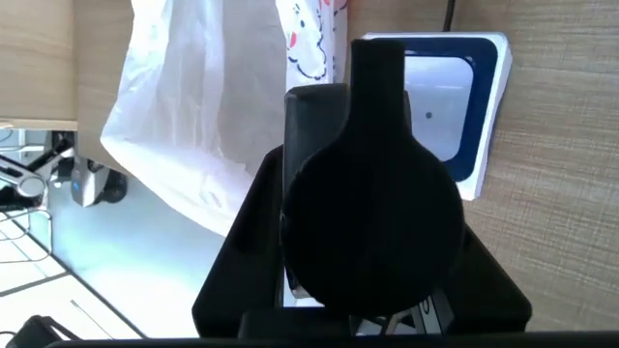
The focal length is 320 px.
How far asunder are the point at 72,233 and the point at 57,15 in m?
2.598

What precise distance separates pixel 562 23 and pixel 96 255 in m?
2.861

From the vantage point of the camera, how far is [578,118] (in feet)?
0.693

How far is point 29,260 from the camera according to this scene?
8.766ft

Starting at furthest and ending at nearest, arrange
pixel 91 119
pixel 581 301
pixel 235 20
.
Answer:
1. pixel 91 119
2. pixel 235 20
3. pixel 581 301

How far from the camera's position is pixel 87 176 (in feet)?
5.765

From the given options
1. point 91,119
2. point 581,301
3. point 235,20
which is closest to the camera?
point 581,301

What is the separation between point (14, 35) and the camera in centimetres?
52.1

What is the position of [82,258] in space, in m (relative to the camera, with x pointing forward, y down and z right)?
(2.484, 0.663, -1.799)

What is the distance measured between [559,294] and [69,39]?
2.601 ft

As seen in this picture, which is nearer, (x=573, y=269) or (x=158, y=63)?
(x=573, y=269)

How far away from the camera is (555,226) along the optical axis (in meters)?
0.223

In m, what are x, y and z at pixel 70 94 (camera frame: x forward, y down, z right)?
(0.608, -0.158, -0.466)

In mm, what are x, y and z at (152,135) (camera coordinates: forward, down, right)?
(359, -45, -179)

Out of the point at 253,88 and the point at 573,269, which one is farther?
the point at 253,88

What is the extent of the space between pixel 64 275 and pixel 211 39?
3.108 meters

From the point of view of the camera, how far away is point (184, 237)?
174.5 cm

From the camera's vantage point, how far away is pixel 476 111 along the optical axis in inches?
7.50

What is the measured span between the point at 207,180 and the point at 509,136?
0.286 m

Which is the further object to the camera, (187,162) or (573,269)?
(187,162)

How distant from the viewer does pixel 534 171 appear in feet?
0.744

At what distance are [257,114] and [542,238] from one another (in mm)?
284

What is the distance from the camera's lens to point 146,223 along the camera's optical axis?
1.939 meters
